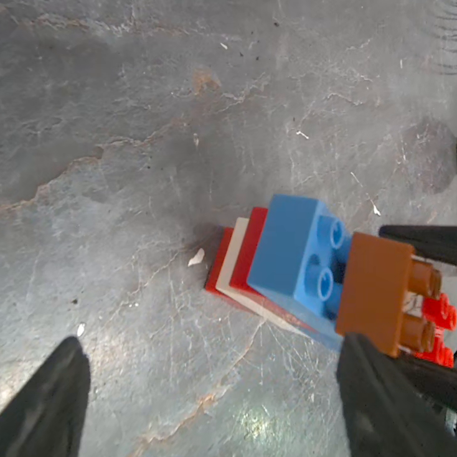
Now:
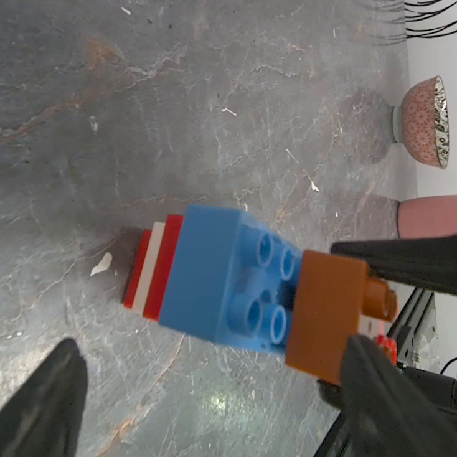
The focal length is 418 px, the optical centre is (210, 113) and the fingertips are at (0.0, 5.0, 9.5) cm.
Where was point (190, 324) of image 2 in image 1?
[275, 288]
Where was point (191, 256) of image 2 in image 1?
[274, 237]
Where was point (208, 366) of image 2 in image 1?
[275, 362]
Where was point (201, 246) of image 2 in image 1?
[284, 228]
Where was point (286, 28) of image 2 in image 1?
[355, 59]
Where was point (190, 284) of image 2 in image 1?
[274, 258]
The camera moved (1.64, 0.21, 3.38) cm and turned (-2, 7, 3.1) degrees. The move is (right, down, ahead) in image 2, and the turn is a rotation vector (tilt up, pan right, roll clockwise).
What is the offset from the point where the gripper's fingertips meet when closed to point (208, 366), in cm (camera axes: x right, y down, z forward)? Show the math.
In image 1: (275, 362)
Lens distortion: small
Corrected for the turn = (275, 362) rotated by (2, -7, -3.1) degrees = (235, 337)
Parallax in y = 337 - 366 = -29 px
Pixels from centre = 337 - 113 = 224 px
Depth = (focal length * move down - pixels from centre * move ahead) / parallax = (418 * 0.21 - 224 * 3.38) / (-29) = (87.78 - 757.12) / (-29) = -669.34 / (-29) = 23.1 cm
Right of the camera: about -0.1 cm
Down from the camera: about 13.1 cm
From the fingertips = (right, down, depth) - fingertips = (-0.1, 13.1, 23.1) - (0.0, 5.0, 9.5) = (-0.1, 8.1, 13.6) cm
Is that point where the fingertips would close? no
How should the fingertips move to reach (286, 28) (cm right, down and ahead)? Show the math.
In image 1: (355, 59)
Lens distortion: small, but non-square pixels can throw off triangulation
Estimated depth: about 32.6 cm
Right of the camera: about 5.9 cm
Down from the camera: about -6.2 cm
From the fingertips = (right, down, depth) - fingertips = (5.9, -6.2, 32.6) - (0.0, 5.0, 9.5) = (5.9, -11.2, 23.1) cm
Is that point where the fingertips would close? no
